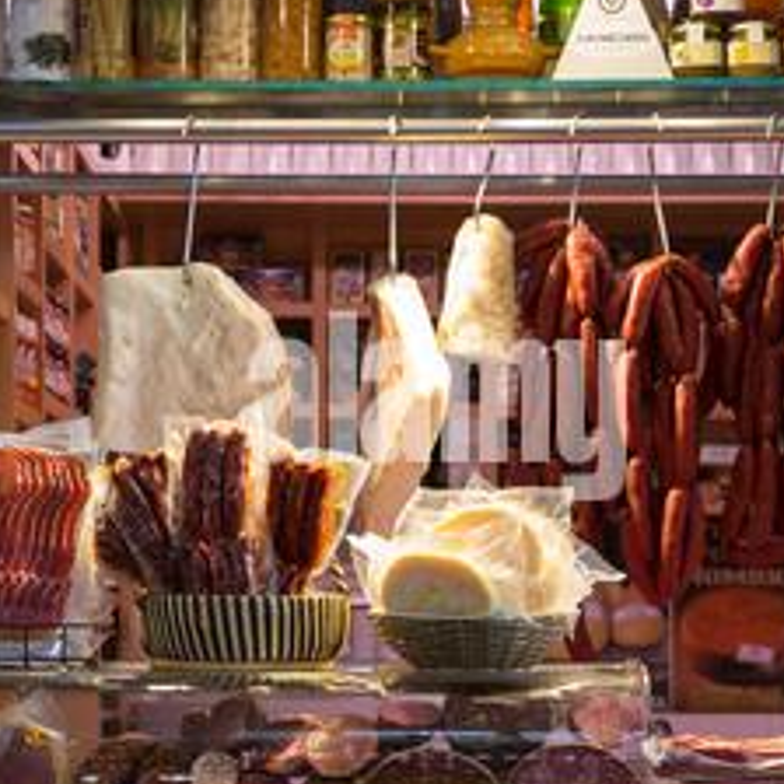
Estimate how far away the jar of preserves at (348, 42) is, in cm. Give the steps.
Endpoints: (348, 12), (348, 81)
Actual size ≈ 11.8 cm
Size in the image = 81 − 12 = 69 px
Focal length ≈ 2250 px
Depth = focal length × actual size / size in the image = 2250 × 11.8 / 69 = 384.8 cm
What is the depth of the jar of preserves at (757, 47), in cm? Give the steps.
Endpoints: (725, 47), (782, 47)
Actual size ≈ 9.5 cm
Size in the image = 782 − 725 = 57 px
Depth = focal length × actual size / size in the image = 2250 × 9.5 / 57 = 375.0 cm
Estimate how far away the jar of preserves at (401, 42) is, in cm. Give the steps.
Endpoints: (403, 2), (405, 81)
Actual size ≈ 13.6 cm
Size in the image = √((405 − 403)² + (81 − 2)²) = 79 px
Depth = focal length × actual size / size in the image = 2250 × 13.6 / 79 = 387.3 cm
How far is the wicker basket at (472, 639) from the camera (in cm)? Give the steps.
Endpoints: (375, 628), (571, 629)
Actual size ≈ 24.4 cm
Size in the image = √((571 − 375)² + (629 − 628)²) = 196 px
Depth = focal length × actual size / size in the image = 2250 × 24.4 / 196 = 280.1 cm
